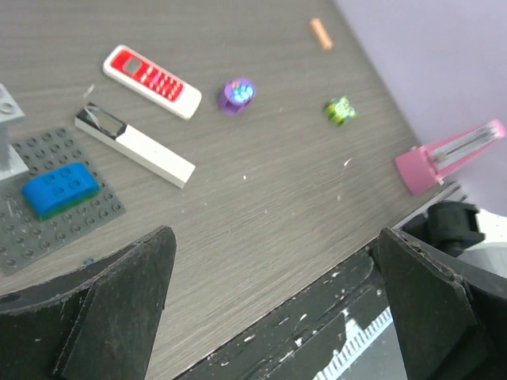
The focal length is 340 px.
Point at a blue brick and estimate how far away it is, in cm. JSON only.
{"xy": [66, 186], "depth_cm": 35.3}
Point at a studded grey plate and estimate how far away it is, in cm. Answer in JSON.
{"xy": [19, 237], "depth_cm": 34.5}
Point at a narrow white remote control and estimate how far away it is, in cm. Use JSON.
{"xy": [129, 67], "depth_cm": 48.1}
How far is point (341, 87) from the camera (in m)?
0.767
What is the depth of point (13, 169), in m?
0.341
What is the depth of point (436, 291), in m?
0.095
